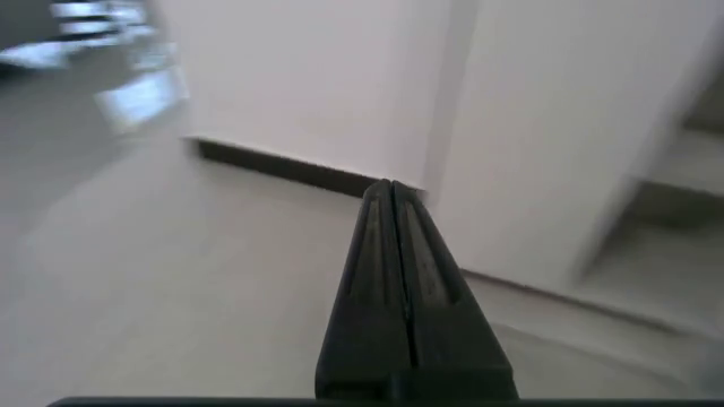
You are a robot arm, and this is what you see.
Distance of the surface at (644, 353) from the lens? Give it in millimetres. Return JSON.
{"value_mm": 521}

Range to the surface at (698, 379)? Give it in millimetres. Return JSON.
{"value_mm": 503}

How much distance separates the camera from the surface at (499, 319)? Give it in millimetres. Return JSON.
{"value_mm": 574}

Depth to the surface at (406, 171), please. Give it in millimetres. Return JSON.
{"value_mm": 695}

Next, the distance between the surface at (698, 379) and the surface at (644, 353). Give it in millimetres. Return JSON.
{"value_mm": 69}

